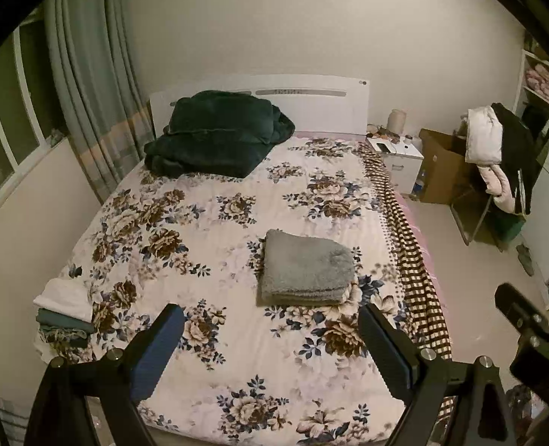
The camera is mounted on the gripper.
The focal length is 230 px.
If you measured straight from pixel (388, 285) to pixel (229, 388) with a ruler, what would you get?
60.4 centimetres
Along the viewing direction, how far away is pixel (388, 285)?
70.6 centimetres
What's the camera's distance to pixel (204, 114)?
127.3 centimetres
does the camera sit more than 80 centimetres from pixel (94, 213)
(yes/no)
Yes
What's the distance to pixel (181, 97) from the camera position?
154.8 centimetres
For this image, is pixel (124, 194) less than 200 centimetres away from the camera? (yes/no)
Yes
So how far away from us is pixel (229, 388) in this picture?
51.0 centimetres
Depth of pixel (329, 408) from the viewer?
46.3 centimetres
